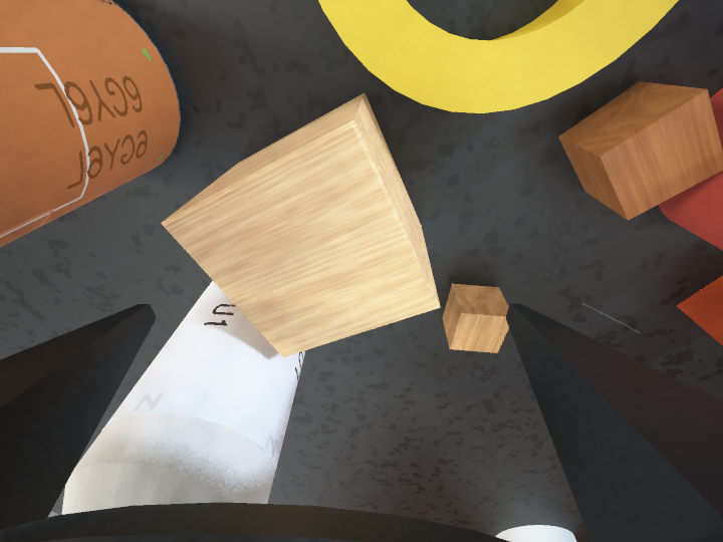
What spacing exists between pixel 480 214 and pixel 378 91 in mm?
71

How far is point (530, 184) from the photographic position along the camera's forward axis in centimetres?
14.1

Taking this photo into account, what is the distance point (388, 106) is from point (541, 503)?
40.0 centimetres

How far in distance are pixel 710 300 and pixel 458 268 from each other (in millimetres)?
127

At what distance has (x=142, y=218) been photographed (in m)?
0.160

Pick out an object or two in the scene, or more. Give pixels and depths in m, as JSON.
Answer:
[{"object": "bottle", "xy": [195, 420], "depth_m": 0.098}, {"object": "cube", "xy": [646, 147], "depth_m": 0.103}, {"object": "block", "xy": [313, 234], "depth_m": 0.090}]

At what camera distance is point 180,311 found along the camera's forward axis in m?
0.196

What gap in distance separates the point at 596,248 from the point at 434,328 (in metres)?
0.093

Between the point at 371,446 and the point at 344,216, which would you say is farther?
the point at 371,446

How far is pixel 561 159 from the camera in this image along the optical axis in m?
0.134

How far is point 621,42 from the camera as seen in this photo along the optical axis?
9.3 centimetres

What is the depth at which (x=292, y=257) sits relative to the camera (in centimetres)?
9.5

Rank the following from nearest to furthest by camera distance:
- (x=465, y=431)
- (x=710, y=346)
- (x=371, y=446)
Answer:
(x=710, y=346), (x=465, y=431), (x=371, y=446)

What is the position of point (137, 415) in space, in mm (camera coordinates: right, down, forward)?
(-70, 45, 99)

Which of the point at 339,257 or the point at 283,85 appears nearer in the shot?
the point at 339,257

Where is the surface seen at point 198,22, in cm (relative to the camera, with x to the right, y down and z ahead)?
(-5.9, -8.9, 11.4)

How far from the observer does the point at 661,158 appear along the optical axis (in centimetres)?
10.4

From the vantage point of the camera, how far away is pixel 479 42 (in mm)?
94
